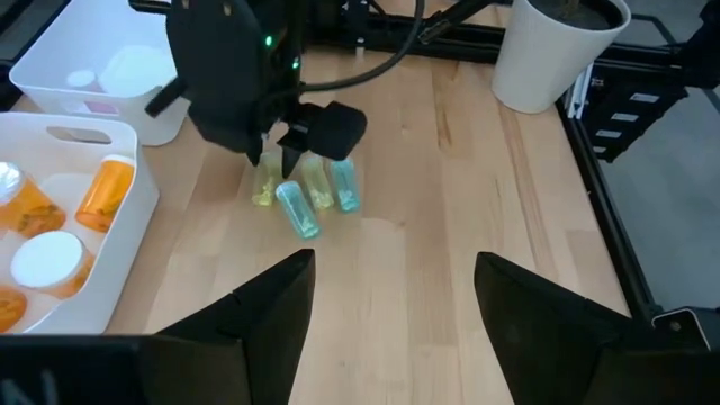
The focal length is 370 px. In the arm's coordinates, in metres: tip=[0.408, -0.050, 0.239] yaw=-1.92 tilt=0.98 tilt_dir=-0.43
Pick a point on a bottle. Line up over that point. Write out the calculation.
Bottle: at (298, 212)
Going straight down, the gripper lands at: (343, 399)
Gap right in the image ~ -0.053 m
Gap up in the image ~ 0.173 m
Image right, in the arm's axes = (cos(yaw), sin(yaw)) = (cos(-1.92), sin(-1.92)) = (-0.342, -0.940)
Image up, in the arm's axes = (-sin(yaw), cos(yaw)) = (0.940, -0.342)
Move = gap right * image right + gap up * image up = -0.053 * (-0.342, -0.940) + 0.173 * (0.940, -0.342) = (0.181, -0.009) m
Target = tip + move = (0.408, -0.050) + (0.181, -0.009) = (0.589, -0.059) m
Length of the move = sqrt(0.181**2 + (-0.009)**2) = 0.181 m
Lined up already (within 0.02 m)? 0.181 >= 0.02, so no
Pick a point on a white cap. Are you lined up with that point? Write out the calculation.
White cap: at (48, 258)
Going straight down, the gripper lands at: (343, 399)
Gap right in the image ~ -0.232 m
Gap up in the image ~ 0.083 m
Image right, in the arm's axes = (cos(yaw), sin(yaw)) = (cos(-1.92), sin(-1.92)) = (-0.342, -0.940)
Image up, in the arm's axes = (-sin(yaw), cos(yaw)) = (0.940, -0.342)
Move = gap right * image right + gap up * image up = -0.232 * (-0.342, -0.940) + 0.083 * (0.940, -0.342) = (0.157, 0.190) m
Target = tip + move = (0.408, -0.050) + (0.157, 0.190) = (0.565, 0.140) m
Length of the move = sqrt(0.157**2 + 0.190**2) = 0.246 m
Lined up (within 0.02 m)? 0.246 >= 0.02, so no
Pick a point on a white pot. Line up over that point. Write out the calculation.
White pot: at (548, 51)
Going straight down, the gripper lands at: (343, 399)
Gap right in the image ~ 0.231 m
Gap up in the image ~ 0.362 m
Image right, in the arm's axes = (cos(yaw), sin(yaw)) = (cos(-1.92), sin(-1.92)) = (-0.342, -0.940)
Image up, in the arm's axes = (-sin(yaw), cos(yaw)) = (0.940, -0.342)
Move = gap right * image right + gap up * image up = 0.231 * (-0.342, -0.940) + 0.362 * (0.940, -0.342) = (0.261, -0.341) m
Target = tip + move = (0.408, -0.050) + (0.261, -0.341) = (0.669, -0.391) m
Length of the move = sqrt(0.261**2 + (-0.341)**2) = 0.429 m
Lined up already (within 0.02 m)? 0.429 >= 0.02, so no
